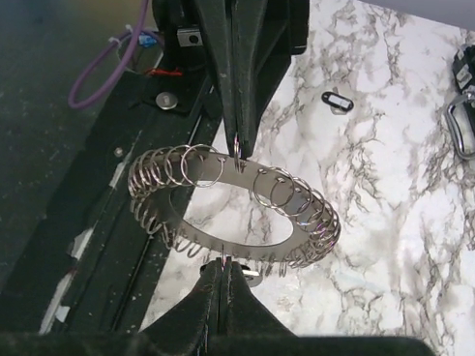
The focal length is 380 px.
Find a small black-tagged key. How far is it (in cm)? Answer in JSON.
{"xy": [340, 103], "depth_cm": 55.2}
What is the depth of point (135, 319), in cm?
40.3
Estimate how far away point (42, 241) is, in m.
0.425
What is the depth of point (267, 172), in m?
0.197
